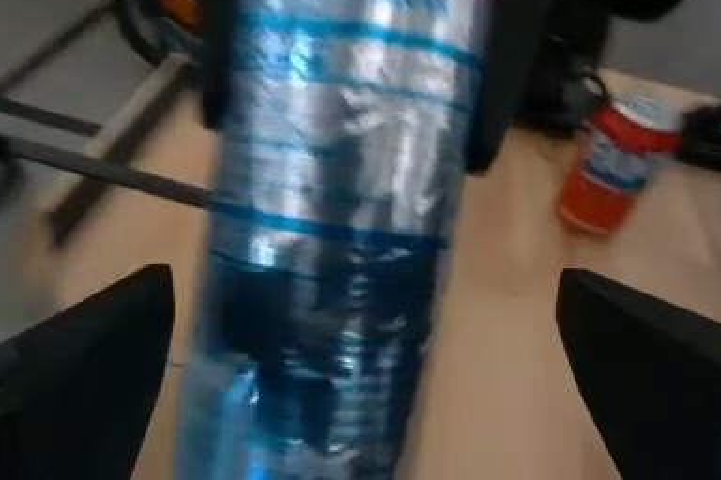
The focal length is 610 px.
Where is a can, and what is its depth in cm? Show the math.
Location: (629, 145)
Opposite edges: (584, 232), (652, 98)
Span in the image = sqrt((652 - 584)**2 + (232 - 98)**2) = 150 px
Real span ~ 12.7 cm
Depth = focal length * real span / span in the image = 610 * 12.7 / 150 = 51.6 cm
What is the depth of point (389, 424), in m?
0.110
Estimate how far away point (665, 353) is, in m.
0.081
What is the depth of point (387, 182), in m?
0.106
